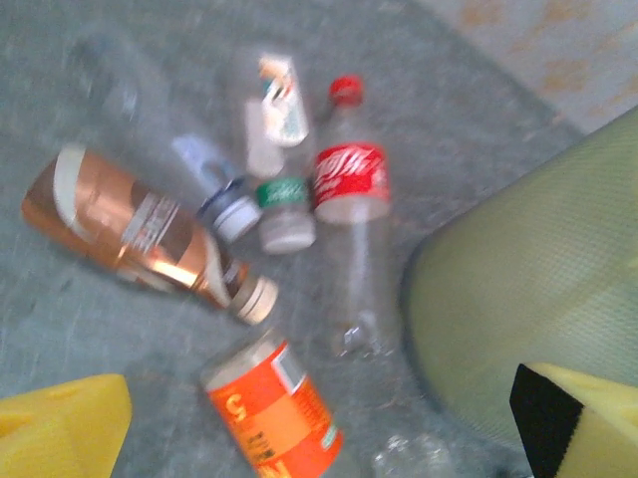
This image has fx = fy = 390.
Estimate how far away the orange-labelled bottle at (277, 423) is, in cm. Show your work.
Real span ≈ 5.7 cm
Endpoints: (239, 446), (320, 398)
Span in pixels = √((320 - 239)² + (446 - 398)²) = 94 px
Depth = focal length · real span / span in pixels = 390 · 5.7 / 94 = 23.6 cm
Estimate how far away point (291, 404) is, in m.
0.23
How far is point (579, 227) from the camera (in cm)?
19.7
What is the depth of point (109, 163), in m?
0.24
